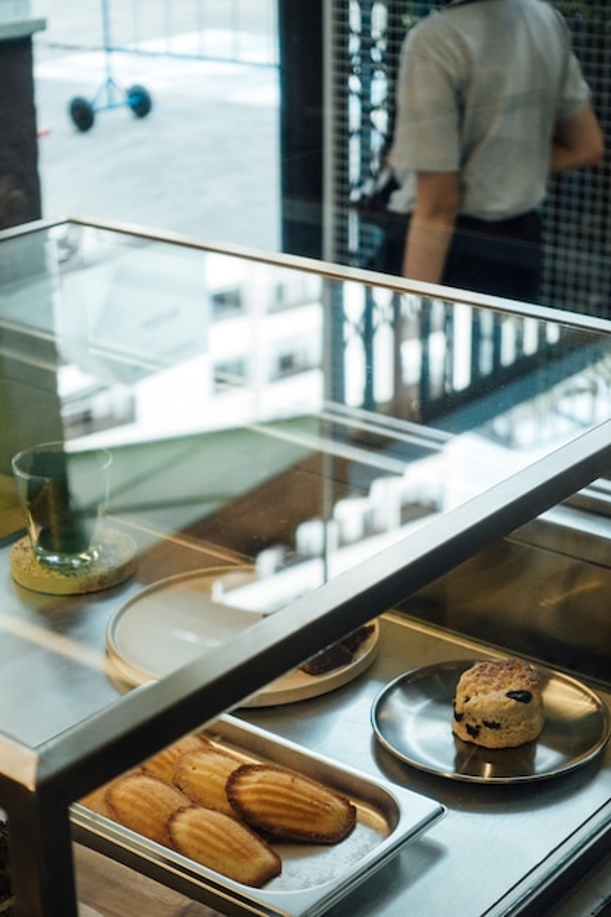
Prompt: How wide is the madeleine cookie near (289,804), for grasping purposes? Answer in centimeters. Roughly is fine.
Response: 5 cm

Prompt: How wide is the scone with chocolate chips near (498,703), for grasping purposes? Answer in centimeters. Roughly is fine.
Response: 7 cm

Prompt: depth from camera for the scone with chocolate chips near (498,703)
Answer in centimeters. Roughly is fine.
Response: 161 cm

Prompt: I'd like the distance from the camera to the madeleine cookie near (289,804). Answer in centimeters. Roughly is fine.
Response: 151 cm

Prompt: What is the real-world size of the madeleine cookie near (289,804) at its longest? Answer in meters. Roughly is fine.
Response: 0.09 m

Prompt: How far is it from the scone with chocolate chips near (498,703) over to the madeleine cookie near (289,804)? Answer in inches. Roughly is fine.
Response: 8 in

